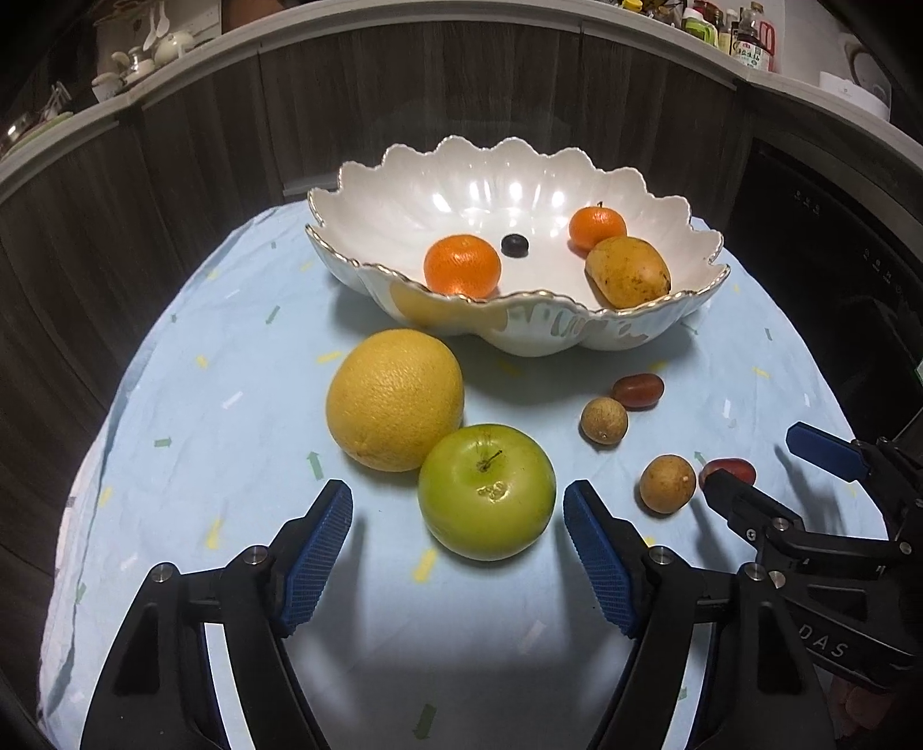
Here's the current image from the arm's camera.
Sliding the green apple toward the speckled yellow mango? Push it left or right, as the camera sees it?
right
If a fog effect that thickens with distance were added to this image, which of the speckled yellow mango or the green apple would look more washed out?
the speckled yellow mango
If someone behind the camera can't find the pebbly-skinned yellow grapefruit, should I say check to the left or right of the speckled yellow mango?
left
